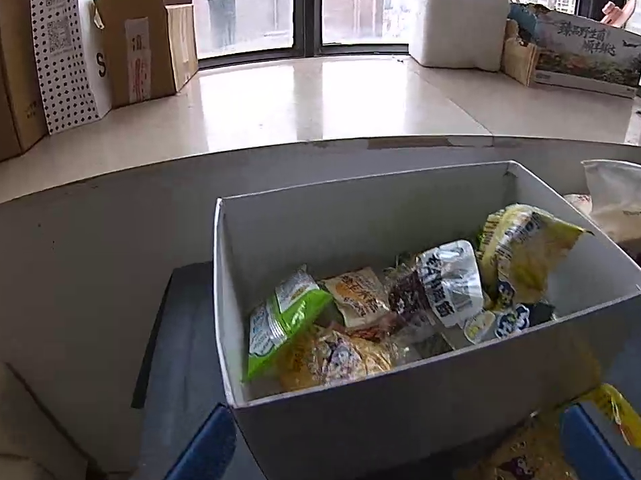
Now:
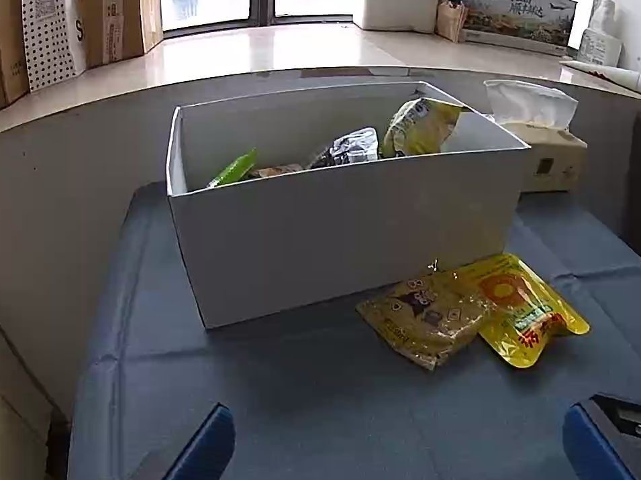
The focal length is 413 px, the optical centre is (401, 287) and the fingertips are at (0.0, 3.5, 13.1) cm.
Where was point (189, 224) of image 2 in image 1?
[259, 431]
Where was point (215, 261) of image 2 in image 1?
[290, 454]
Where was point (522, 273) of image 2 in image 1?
[626, 418]
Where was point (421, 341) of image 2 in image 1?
out of view
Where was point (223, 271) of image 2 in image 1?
[300, 460]
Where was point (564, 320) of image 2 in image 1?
out of view
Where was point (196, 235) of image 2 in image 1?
[267, 434]
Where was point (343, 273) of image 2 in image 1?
[439, 440]
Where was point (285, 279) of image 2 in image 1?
[372, 455]
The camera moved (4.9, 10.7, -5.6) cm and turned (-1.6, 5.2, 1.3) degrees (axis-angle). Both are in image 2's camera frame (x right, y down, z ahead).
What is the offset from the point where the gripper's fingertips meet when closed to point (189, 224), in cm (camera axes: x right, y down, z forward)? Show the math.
In image 1: (259, 431)
Lens distortion: too large to triangulate
Depth by eye ≈ 23.7 cm
Right of the camera ≈ -13.6 cm
Down from the camera ≈ -4.0 cm
From the fingertips = (right, down, depth) - fingertips = (-13.6, -4.0, 23.7) - (0.0, 3.5, 13.1) = (-13.6, -7.5, 10.6) cm
Between the fingers? no
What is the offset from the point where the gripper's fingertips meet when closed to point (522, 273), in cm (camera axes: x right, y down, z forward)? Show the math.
In image 1: (626, 418)
Lens distortion: too large to triangulate
Depth by eye ≈ 36.3 cm
Right of the camera ≈ 10.9 cm
Down from the camera ≈ -1.3 cm
From the fingertips = (right, down, depth) - fingertips = (10.9, -1.3, 36.3) - (0.0, 3.5, 13.1) = (10.9, -4.8, 23.2) cm
Between the fingers? no
